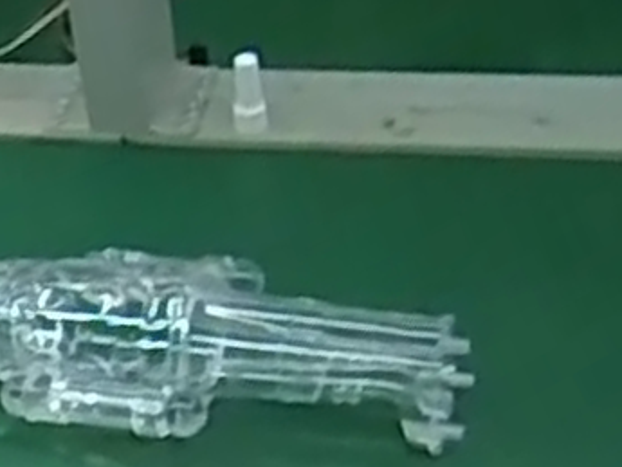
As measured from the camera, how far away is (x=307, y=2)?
1.18 m

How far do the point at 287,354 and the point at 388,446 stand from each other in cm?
6.5

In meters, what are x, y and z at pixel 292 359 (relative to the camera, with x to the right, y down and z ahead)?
(-0.009, 0.061, 0.662)

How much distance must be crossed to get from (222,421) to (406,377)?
0.11 m

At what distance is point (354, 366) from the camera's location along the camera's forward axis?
0.66 m

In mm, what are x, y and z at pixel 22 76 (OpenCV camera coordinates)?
(-195, -106, 930)

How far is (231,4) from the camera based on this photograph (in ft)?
3.89

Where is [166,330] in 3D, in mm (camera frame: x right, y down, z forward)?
(-68, 46, 644)

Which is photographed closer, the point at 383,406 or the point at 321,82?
the point at 383,406

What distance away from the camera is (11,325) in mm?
658

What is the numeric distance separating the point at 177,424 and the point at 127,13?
30.9 cm

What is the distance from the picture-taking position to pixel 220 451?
0.71 metres

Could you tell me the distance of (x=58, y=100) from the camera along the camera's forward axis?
89.7 centimetres

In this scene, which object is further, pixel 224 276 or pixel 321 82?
pixel 321 82

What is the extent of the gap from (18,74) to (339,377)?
1.279 feet

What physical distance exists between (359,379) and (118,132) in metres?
0.29

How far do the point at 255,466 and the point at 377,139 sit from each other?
24.7 centimetres

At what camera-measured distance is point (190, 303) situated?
66.3cm

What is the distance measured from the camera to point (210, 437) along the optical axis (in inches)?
28.18

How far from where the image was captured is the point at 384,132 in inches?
34.43
